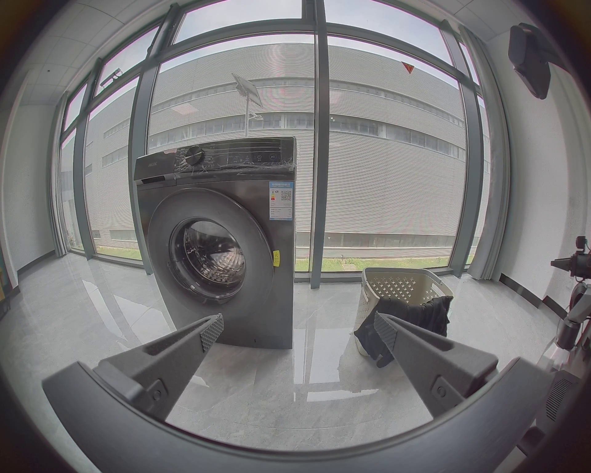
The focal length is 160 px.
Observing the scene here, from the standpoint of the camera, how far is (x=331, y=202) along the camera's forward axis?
3.636 feet

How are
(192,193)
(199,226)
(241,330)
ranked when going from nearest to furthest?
(192,193) < (199,226) < (241,330)

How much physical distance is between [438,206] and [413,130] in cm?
67.8

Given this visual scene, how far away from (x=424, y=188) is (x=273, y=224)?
1.320 metres

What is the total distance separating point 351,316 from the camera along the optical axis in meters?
0.860

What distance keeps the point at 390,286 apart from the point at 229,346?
2.759 ft

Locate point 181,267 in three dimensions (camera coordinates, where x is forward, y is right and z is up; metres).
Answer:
(0.532, -0.436, -0.121)

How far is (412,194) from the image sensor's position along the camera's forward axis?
1078 millimetres

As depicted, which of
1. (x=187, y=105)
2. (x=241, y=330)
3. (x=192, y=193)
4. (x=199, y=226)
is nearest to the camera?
(x=192, y=193)

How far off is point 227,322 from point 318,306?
22.64 inches

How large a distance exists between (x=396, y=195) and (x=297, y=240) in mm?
840

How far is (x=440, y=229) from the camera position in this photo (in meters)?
1.165

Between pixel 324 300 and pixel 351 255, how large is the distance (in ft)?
1.431

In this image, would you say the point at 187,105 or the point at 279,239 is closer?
the point at 279,239

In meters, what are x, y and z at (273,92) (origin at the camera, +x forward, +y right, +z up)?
(0.871, -0.147, 0.996)

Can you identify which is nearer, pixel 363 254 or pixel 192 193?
pixel 192 193

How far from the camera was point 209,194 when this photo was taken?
40.3 centimetres

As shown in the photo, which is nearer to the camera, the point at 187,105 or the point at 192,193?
the point at 192,193

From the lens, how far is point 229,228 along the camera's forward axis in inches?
17.58

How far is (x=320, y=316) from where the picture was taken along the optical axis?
86.8 cm

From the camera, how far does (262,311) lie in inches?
22.12

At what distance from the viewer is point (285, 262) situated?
502mm

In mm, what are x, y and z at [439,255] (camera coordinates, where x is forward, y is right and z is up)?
(1247, 1442, -193)
